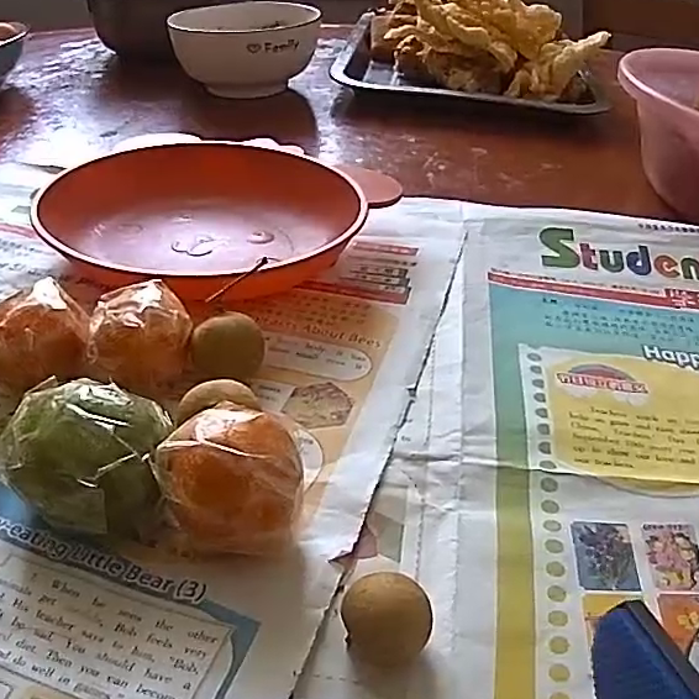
Input: How much distance separates the camera from the white bowl seen at x=243, y=50?
Options: 349 cm | 181 cm | 93 cm | 48 cm
Output: 48 cm
Input: How wide is the small tan round fruit seen at x=388, y=613 where the fingers would close on it?
Options: 1 cm | 2 cm
Output: 2 cm
Input: Which object lies further away from the lens, the steel bowl seen at x=133, y=5 or the small tan round fruit seen at x=388, y=613?
Options: the small tan round fruit | the steel bowl
Output: the steel bowl
